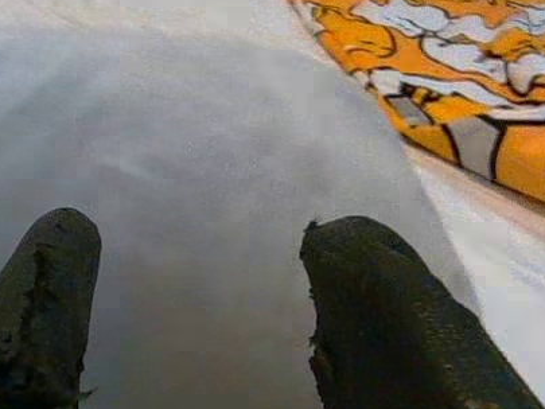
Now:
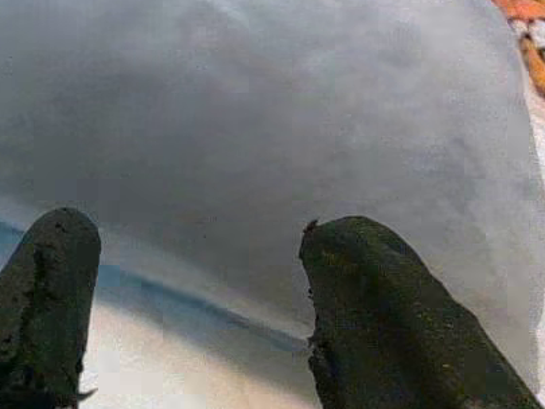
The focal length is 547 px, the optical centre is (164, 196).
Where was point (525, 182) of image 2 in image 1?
[458, 278]
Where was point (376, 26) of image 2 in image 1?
[283, 151]
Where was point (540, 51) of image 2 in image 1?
[386, 98]
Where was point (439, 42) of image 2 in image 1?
[343, 153]
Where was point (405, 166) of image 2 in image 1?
hidden
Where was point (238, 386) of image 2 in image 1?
out of view
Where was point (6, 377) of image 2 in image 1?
on the gripper
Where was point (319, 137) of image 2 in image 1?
[264, 291]
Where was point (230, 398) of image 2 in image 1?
out of view
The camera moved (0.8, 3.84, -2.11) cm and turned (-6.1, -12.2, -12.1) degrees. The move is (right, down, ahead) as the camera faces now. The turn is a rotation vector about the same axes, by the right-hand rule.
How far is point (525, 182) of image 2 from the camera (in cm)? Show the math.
In image 1: (458, 278)
Lens distortion: small
Without the rotation = (458, 278) rotated by (6.1, 12.2, 12.1) degrees = (600, 308)
Parallax in y = 308 - 182 = 126 px
Pixels from centre = 308 - 196 = 112 px
Depth = (focal length * move down - pixels from centre * move ahead) / parallax = (547 * 3.84 - 112 * (-2.11)) / 126 = (2100.48 - (-236.32)) / 126 = 2336.8 / 126 = 18.5 cm
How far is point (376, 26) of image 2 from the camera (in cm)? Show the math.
In image 1: (283, 151)
Lens distortion: small
Without the rotation = (283, 151) rotated by (6.1, 12.2, 12.1) degrees = (429, 128)
Parallax in y = 128 - 26 = 102 px
Pixels from centre = 128 - 196 = -68 px
Depth = (focal length * move down - pixels from centre * move ahead) / parallax = (547 * 3.84 - (-68) * (-2.11)) / 102 = (2100.48 - 143.48) / 102 = 1957 / 102 = 19.2 cm
